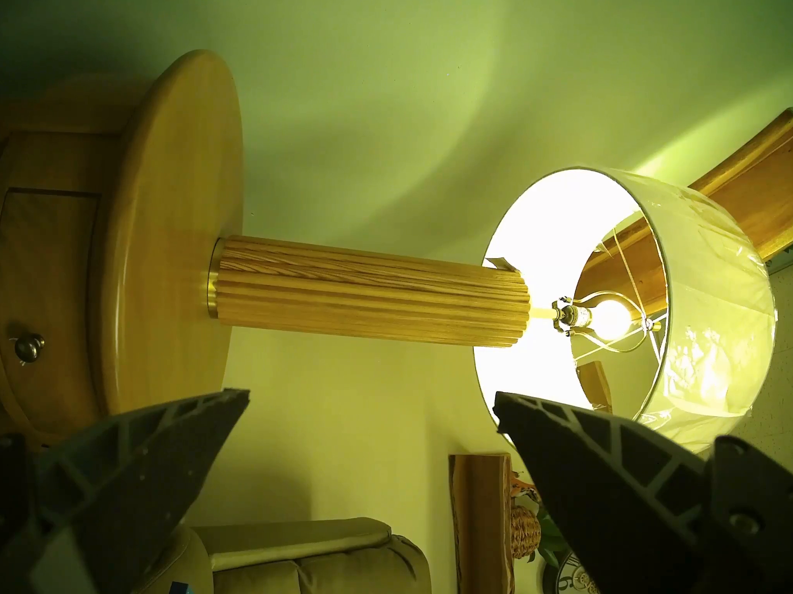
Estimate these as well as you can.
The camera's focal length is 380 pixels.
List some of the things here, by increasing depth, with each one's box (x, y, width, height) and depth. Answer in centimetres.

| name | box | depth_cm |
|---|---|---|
| table lamp | [207, 169, 569, 281] | 36.8 |
| wicker basket | [511, 505, 30, 54] | 107.5 |
| animal figurine | [510, 471, 32, 35] | 111.5 |

